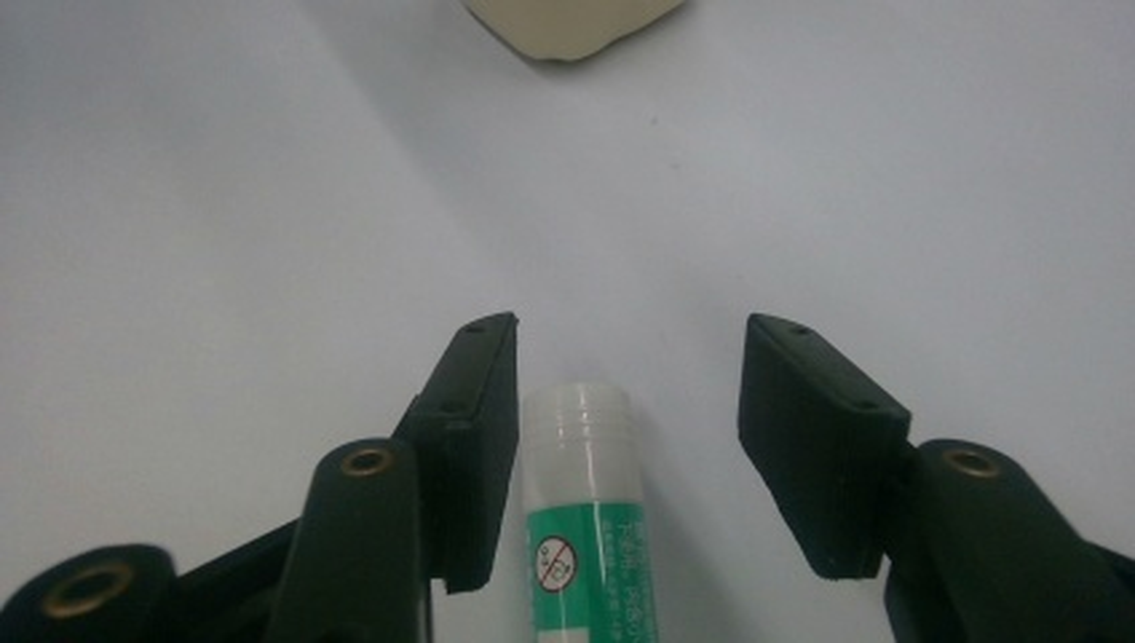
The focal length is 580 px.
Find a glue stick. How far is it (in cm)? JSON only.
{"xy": [590, 534], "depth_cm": 11.3}
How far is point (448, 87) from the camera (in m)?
0.206
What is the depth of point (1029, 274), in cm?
16.5
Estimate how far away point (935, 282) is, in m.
0.165
